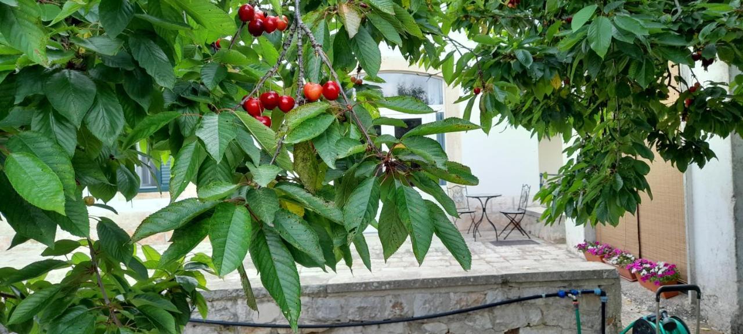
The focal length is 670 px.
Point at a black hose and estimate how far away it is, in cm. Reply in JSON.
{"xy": [411, 318], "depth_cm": 463.8}
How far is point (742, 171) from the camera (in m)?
5.572
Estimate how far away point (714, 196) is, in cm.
585.2
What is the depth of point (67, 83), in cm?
184.8
